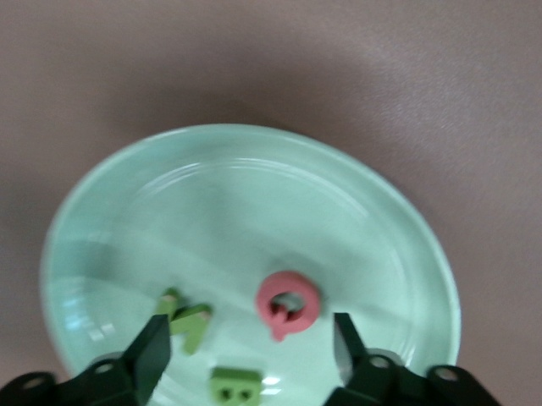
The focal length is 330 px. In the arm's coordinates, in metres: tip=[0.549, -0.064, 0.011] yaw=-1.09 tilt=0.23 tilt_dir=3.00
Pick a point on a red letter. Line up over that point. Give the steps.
Red letter: pixel (288, 303)
Where the gripper would land: (255, 309)
Offset right in the picture ≈ 0.018 m
Offset up in the picture ≈ 0.006 m
Picture right, in the arm's axes = (cos(yaw), sin(yaw)) = (cos(-1.09), sin(-1.09)) = (0.462, -0.887)
Picture up, in the arm's axes = (-sin(yaw), cos(yaw)) = (0.887, 0.462)
Move = offset right · picture right + offset up · picture up = 0.018 · (0.462, -0.887) + 0.006 · (0.887, 0.462) = (0.014, -0.013) m
Target = tip + move = (0.549, -0.064) + (0.014, -0.013) = (0.563, -0.077) m
Distance to move = √(0.014² + (-0.013)²) = 0.019 m
Lined up before the move (within 0.02 m)? 0.019 < 0.02, so yes
